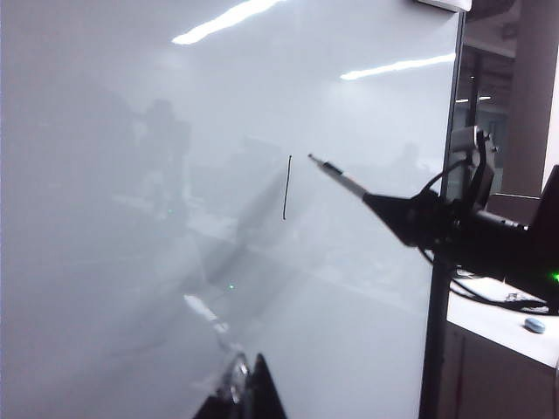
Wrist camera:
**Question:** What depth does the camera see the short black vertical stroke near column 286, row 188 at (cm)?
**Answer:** 51.8 centimeters

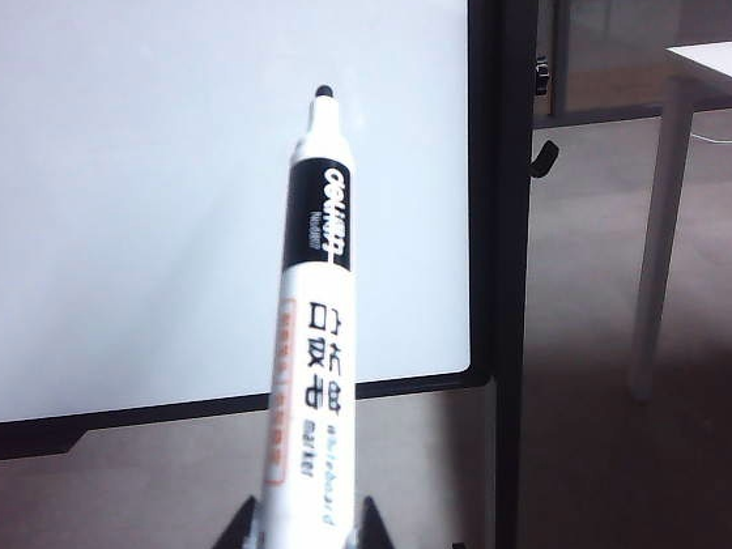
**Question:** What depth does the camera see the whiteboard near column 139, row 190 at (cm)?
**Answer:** 38.6 centimeters

